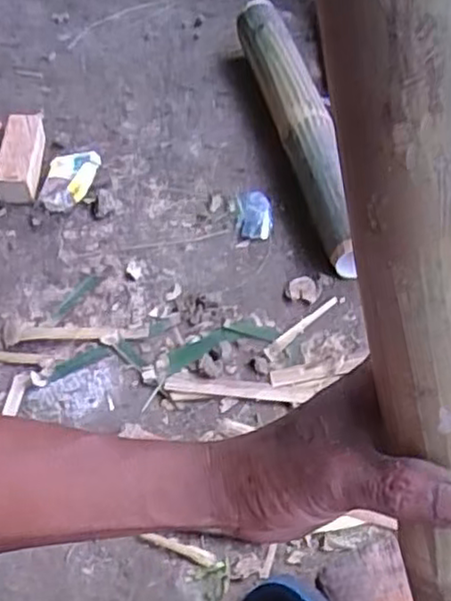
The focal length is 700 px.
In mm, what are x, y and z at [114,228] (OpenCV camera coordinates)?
(-145, -91, 939)

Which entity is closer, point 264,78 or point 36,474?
point 36,474

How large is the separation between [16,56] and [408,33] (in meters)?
1.18

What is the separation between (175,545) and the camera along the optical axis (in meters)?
0.65

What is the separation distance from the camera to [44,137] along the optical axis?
1.06m

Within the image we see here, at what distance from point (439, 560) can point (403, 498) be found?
49mm

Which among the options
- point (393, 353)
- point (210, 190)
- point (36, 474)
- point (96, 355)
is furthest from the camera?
point (210, 190)

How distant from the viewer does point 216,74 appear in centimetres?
114.8

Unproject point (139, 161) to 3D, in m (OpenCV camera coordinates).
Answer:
(-0.122, -0.195, 1.035)

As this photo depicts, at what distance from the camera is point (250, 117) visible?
1065 mm

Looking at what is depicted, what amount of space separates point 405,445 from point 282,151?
2.436 feet

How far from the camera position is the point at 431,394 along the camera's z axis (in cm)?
26.5

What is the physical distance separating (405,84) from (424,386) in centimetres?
10.9

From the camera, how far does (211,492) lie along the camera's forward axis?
30.9 cm

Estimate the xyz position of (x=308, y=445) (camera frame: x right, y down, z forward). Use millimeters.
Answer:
(36, 63, 299)

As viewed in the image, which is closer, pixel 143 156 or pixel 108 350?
pixel 108 350

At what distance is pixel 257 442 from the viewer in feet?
1.04

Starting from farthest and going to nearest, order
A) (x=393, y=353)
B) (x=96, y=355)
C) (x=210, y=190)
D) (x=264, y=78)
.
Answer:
1. (x=264, y=78)
2. (x=210, y=190)
3. (x=96, y=355)
4. (x=393, y=353)

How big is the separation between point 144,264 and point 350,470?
639mm

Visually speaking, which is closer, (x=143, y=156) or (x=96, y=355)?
(x=96, y=355)

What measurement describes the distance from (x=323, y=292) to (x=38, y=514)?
0.58 m

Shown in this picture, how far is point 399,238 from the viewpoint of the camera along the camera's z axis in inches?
9.87

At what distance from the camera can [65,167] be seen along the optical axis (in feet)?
3.35
